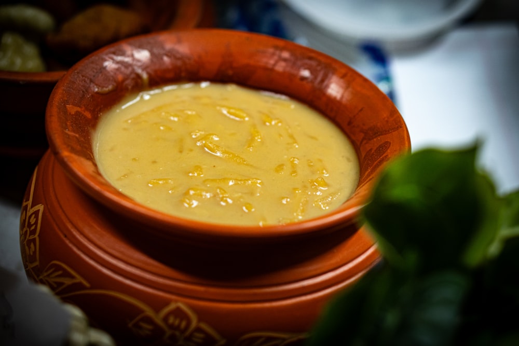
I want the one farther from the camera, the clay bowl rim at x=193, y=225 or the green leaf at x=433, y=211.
the clay bowl rim
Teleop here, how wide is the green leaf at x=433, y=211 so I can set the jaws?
4.5 centimetres
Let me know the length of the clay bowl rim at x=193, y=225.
15.6 centimetres
